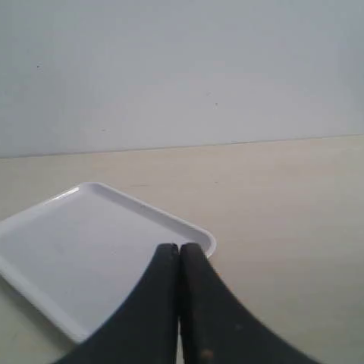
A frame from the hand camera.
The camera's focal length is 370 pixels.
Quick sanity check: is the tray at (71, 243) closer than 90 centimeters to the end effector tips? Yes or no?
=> Yes
